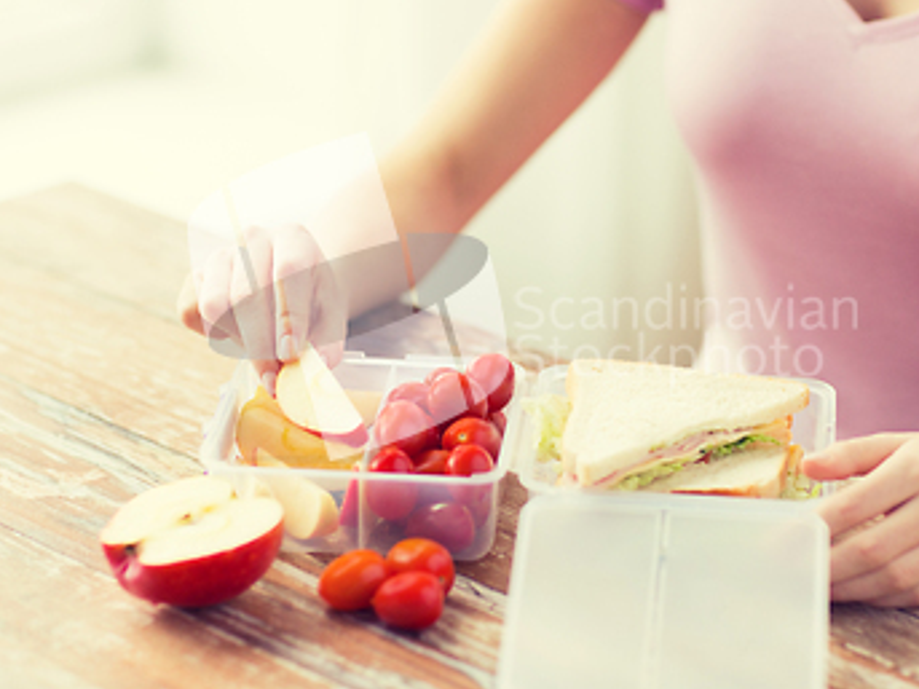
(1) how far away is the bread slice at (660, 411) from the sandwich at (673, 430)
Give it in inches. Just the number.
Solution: 1.1
